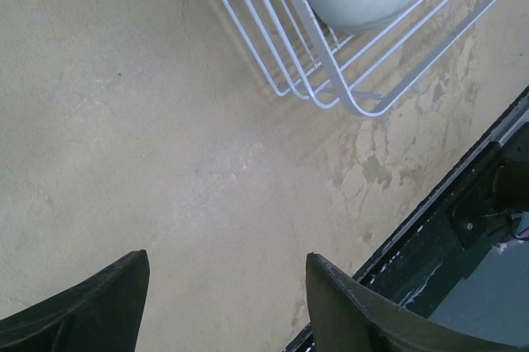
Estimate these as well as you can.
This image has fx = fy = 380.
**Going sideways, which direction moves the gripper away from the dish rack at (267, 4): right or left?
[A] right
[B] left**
B

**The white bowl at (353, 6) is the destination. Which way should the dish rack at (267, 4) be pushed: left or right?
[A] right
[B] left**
A

